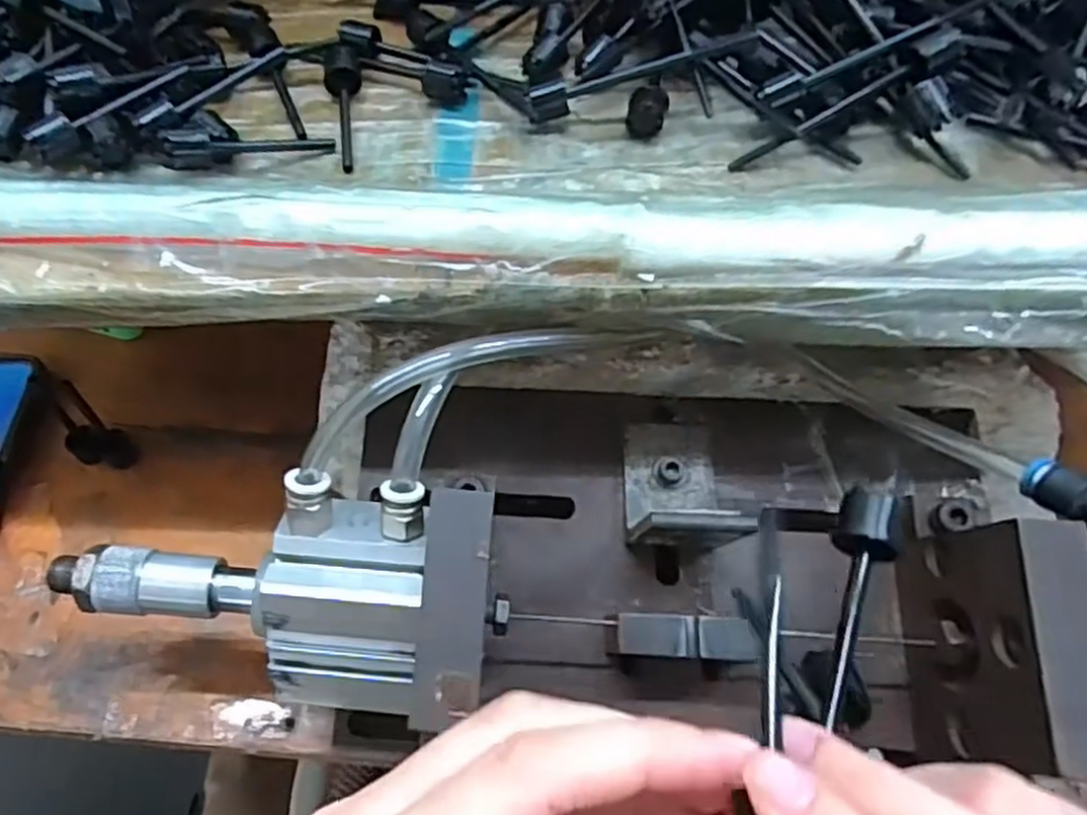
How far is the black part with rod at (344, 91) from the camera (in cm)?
29.0
